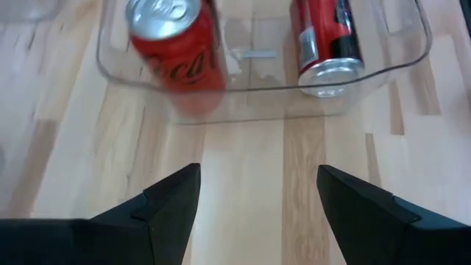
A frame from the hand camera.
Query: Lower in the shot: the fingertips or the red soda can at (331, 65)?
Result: the fingertips
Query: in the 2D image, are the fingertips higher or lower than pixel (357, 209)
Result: higher
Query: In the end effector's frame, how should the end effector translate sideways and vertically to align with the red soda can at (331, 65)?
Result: right 76 mm, then up 41 mm
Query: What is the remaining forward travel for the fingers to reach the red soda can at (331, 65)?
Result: 131 mm
